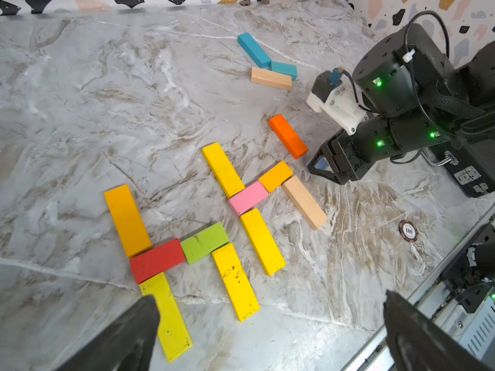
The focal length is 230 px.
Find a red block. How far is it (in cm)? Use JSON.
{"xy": [157, 260], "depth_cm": 28.9}
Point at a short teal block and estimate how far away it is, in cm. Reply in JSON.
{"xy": [284, 70], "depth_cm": 51.1}
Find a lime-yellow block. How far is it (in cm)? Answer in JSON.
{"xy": [166, 317], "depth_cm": 26.9}
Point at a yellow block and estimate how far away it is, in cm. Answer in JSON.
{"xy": [235, 281], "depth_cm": 30.3}
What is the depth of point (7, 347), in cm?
23.2
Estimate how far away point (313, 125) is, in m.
0.48
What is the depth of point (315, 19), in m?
0.67
